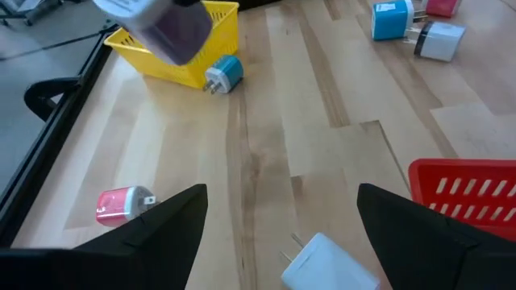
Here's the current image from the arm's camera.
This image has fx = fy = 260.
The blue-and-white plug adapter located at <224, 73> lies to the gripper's left.
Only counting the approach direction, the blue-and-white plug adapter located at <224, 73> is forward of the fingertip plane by 200 mm.
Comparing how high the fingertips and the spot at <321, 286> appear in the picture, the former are higher.
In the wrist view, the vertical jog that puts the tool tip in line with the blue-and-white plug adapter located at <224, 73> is 34 mm up.
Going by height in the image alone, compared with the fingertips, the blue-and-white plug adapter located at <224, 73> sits higher.
